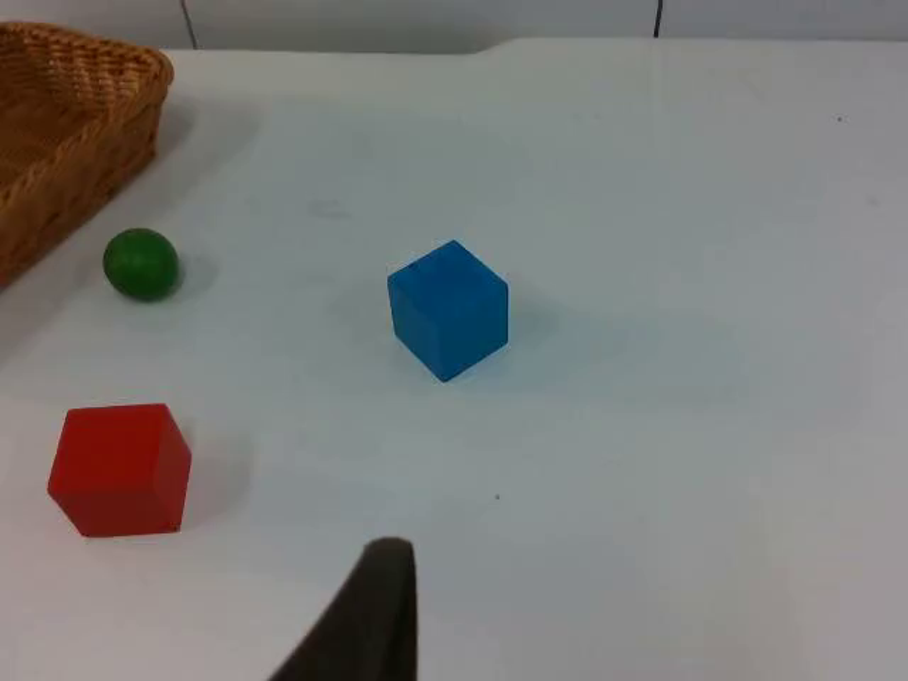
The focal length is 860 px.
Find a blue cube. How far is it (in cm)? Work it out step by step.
Position in the image: (450, 307)
Opposite edges: (419, 259), (483, 360)
Size in the image = sqrt((483 - 419)**2 + (360 - 259)**2) = 120 px
Real size ~ 6.9 cm
Depth = focal length * real size / size in the image = 860 * 6.9 / 120 = 49.5 cm
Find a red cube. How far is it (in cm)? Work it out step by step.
Position in the image: (121, 470)
Opposite edges: (51, 474), (191, 467)
Size in the image = sqrt((191 - 51)**2 + (474 - 467)**2) = 140 px
Real size ~ 7.0 cm
Depth = focal length * real size / size in the image = 860 * 7.0 / 140 = 43.0 cm
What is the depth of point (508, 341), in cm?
51.8
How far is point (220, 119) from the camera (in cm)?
67.6
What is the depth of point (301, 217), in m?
0.598
